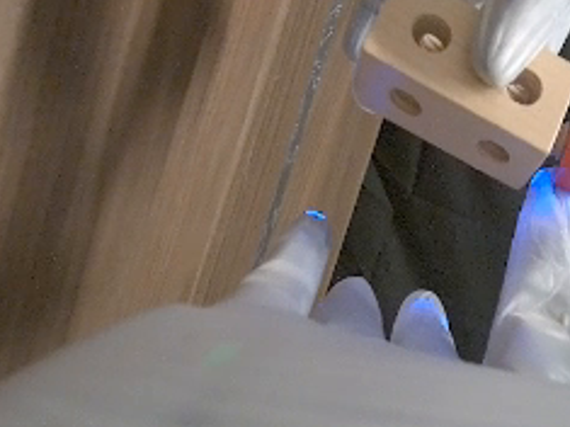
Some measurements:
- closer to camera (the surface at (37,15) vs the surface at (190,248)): the surface at (37,15)
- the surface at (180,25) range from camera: 28.4 centimetres
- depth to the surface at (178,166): 32.0 centimetres
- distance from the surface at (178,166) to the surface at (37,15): 10.9 centimetres
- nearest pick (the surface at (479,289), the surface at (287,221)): the surface at (287,221)
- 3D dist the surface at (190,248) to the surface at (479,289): 40.7 centimetres
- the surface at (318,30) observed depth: 41.7 centimetres
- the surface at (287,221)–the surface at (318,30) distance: 14.9 centimetres
